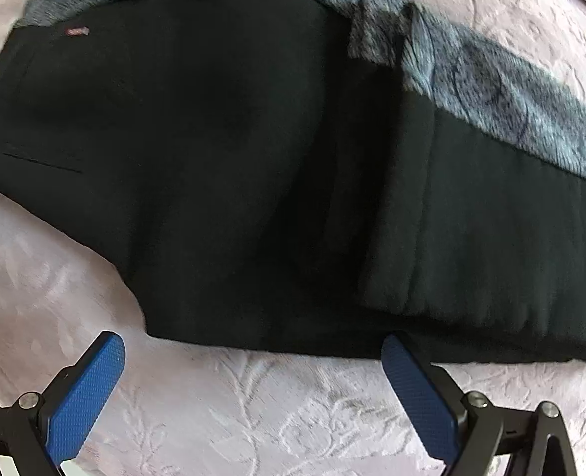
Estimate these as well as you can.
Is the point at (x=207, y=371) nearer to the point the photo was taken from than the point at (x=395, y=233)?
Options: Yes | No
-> No
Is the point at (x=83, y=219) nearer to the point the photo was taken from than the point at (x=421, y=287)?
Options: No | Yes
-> No
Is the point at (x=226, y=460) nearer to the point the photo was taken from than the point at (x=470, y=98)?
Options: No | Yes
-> No
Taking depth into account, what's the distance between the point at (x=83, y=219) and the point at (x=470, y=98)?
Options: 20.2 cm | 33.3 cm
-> 20.2 cm
